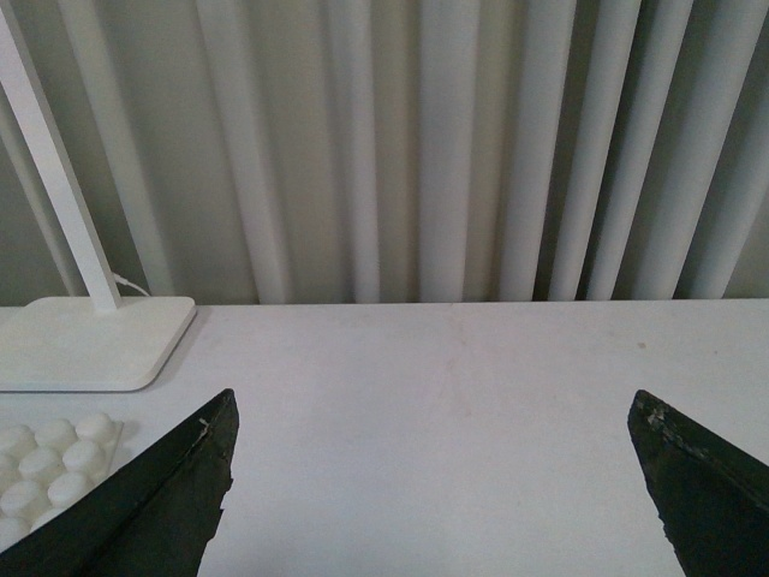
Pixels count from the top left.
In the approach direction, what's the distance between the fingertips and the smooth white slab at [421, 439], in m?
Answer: Still 0.216 m.
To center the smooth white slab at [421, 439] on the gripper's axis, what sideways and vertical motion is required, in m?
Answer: Move 0.022 m right and 0.242 m down.
